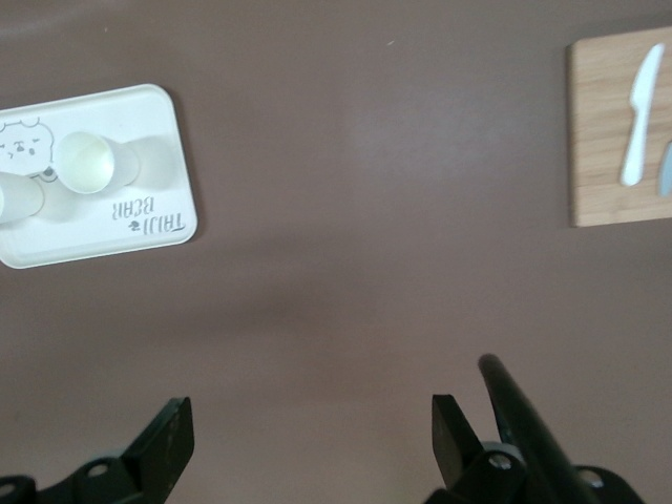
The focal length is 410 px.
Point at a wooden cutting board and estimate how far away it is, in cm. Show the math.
Position in the image: (605, 137)
Edges: (620, 35), (620, 223)
Apparent size = 223 − 35 = 188 px
Physical size ≈ 23.8 cm
Distance = focal length × physical size ÷ apparent size = 410 × 23.8 ÷ 188 = 51.9 cm
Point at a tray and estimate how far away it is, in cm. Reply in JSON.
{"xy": [106, 237], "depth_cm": 59.0}
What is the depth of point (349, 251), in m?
0.581
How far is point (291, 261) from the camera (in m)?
0.587
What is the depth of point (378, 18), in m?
0.526
